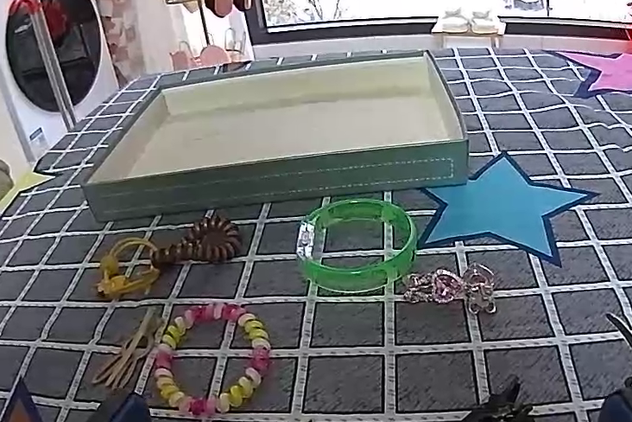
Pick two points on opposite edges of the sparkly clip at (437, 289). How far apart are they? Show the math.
Physical span ≈ 5.0 cm
Opposite edges: (401, 289), (495, 289)
Apparent span = 495 - 401 = 94 px
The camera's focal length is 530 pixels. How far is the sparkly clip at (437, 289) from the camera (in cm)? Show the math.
Distance from the camera = focal length · physical span / apparent span = 530 · 5.0 / 94 = 28.2 cm
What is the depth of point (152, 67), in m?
1.984
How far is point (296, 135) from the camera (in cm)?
45.2
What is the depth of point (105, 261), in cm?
32.0
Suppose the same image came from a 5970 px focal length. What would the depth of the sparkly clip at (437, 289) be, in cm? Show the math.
Distance from the camera = focal length · physical span / apparent span = 5970 · 5.0 / 94 = 317.6 cm
